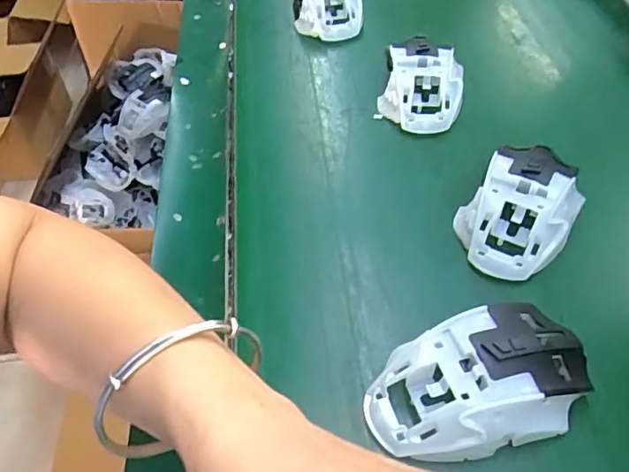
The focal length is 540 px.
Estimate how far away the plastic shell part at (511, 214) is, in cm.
35.1
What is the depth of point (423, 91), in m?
0.427
